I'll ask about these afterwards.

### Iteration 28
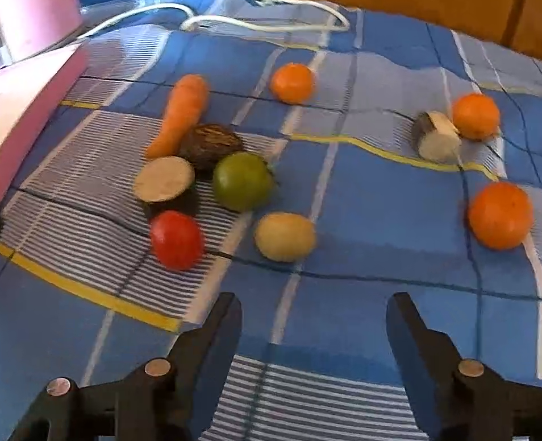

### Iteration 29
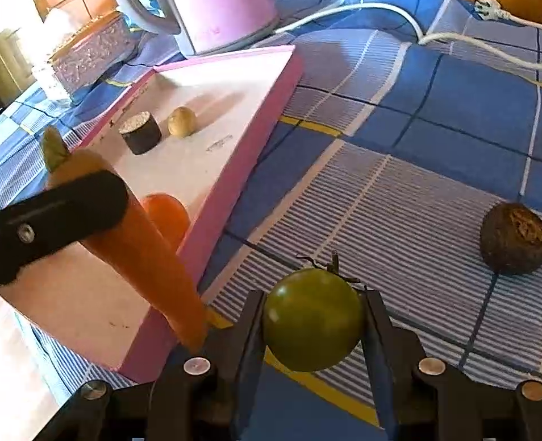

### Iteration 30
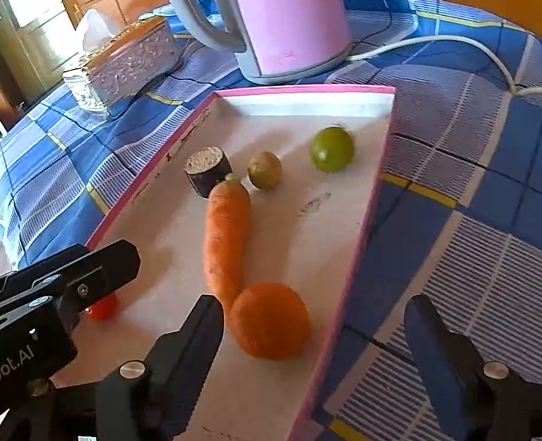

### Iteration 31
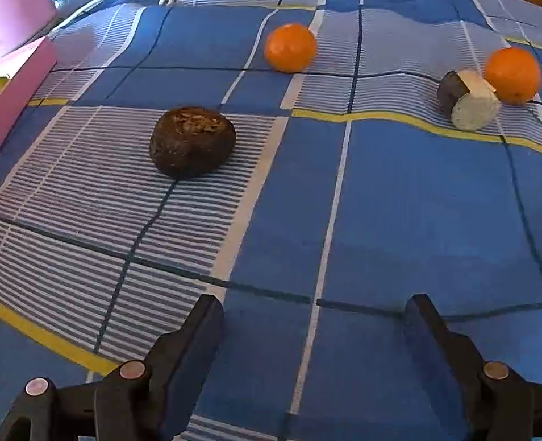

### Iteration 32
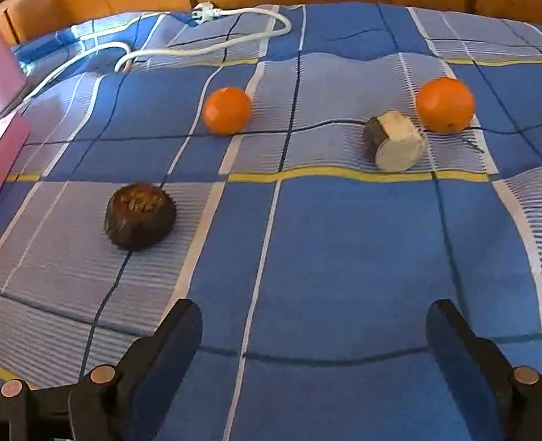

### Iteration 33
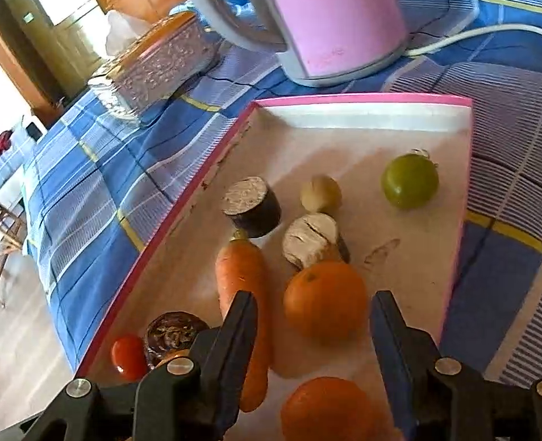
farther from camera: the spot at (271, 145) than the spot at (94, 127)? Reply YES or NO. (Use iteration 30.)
NO
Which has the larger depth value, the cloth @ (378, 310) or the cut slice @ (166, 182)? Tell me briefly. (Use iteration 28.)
It's the cut slice.
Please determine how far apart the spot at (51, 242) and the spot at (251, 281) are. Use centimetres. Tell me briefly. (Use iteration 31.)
They're about 10.6 centimetres apart.
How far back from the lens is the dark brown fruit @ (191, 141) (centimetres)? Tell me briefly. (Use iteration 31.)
Depth: 15.7 centimetres.
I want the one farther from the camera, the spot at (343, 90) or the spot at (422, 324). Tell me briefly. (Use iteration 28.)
The spot at (343, 90) is further away.
